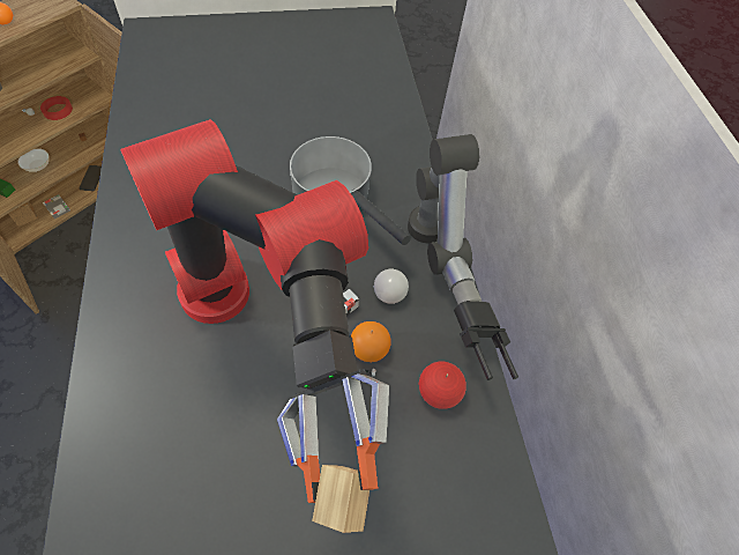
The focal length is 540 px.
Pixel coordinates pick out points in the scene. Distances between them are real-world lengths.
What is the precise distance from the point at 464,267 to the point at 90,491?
728mm

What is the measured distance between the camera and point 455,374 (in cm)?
91.5

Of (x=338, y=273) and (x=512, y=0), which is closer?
(x=338, y=273)

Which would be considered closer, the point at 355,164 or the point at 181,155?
the point at 181,155

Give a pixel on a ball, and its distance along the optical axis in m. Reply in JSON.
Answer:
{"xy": [390, 286], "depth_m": 1.011}

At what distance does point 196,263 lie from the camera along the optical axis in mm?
836

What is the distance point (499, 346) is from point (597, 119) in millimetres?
479

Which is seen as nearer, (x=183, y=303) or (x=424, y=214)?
(x=183, y=303)

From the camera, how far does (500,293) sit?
161.9cm

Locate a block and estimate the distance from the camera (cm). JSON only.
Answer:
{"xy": [341, 500], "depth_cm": 50.4}

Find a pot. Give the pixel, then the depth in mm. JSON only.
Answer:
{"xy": [344, 168], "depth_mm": 1233}

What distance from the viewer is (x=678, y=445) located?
910 millimetres

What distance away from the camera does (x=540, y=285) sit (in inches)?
53.17

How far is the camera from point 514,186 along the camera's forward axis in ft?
4.759

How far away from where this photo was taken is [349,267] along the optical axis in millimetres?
1102

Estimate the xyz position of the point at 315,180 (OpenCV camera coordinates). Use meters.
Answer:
(-0.121, -0.218, 1.217)

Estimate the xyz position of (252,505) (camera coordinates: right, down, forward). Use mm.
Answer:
(-185, 360, 848)

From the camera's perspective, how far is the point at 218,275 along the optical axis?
929 mm

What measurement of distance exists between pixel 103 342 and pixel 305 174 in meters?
0.550

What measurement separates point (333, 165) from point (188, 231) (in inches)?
22.62
